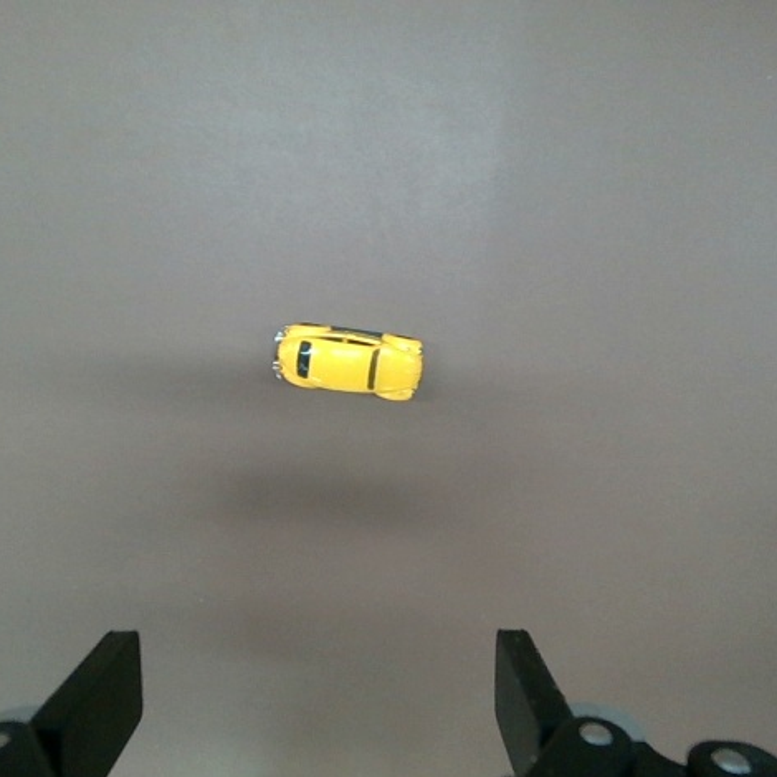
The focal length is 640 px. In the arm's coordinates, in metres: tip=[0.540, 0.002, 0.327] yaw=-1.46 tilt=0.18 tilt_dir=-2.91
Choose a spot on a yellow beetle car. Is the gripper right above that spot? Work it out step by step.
Yellow beetle car: pixel (316, 356)
Where the gripper would land: (336, 379)
Offset right in the image ≈ -0.013 m
Offset up in the image ≈ 0.017 m
Image right, in the arm's axes = (cos(yaw), sin(yaw)) = (cos(-1.46), sin(-1.46)) = (0.111, -0.994)
Image up, in the arm's axes = (-sin(yaw), cos(yaw)) = (0.994, 0.111)
Move = offset right × image right + offset up × image up = -0.013 × (0.111, -0.994) + 0.017 × (0.994, 0.111) = (0.015, 0.015) m
New position = tip + move = (0.540, 0.002) + (0.015, 0.015) = (0.555, 0.017) m
Distance to move = √(0.015² + 0.015²) = 0.021 m
Lined up (within 0.02 m)? 0.021 ≥ 0.02, so no
